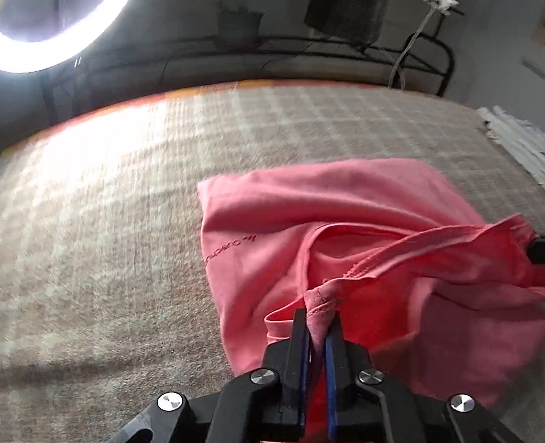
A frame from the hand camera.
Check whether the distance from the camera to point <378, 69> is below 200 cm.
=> Yes.
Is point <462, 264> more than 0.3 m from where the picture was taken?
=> No.
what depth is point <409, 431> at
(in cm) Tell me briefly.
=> Looking through the camera, point <409, 431> is about 4.8 cm away.
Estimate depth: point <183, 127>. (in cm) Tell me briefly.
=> In this image, the depth of point <183, 127> is roughly 31.7 cm.
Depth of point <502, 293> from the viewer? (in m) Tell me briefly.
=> In camera coordinates, point <502, 293> has a depth of 0.169 m.
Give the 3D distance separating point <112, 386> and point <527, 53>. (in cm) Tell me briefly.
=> A straight line from point <112, 386> to point <527, 53> would be 151.4 cm long.
